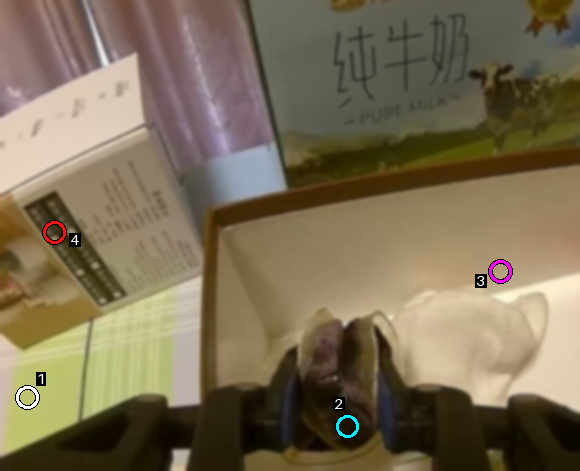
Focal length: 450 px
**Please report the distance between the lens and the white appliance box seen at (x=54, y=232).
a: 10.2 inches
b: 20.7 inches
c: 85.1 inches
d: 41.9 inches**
a

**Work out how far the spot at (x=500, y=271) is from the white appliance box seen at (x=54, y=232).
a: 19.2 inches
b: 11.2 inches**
b

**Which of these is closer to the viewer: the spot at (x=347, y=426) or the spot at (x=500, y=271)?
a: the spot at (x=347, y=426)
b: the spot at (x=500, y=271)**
a

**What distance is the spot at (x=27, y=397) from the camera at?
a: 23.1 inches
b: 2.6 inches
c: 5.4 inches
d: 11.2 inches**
d

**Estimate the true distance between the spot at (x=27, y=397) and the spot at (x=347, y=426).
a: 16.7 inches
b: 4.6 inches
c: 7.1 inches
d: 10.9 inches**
d

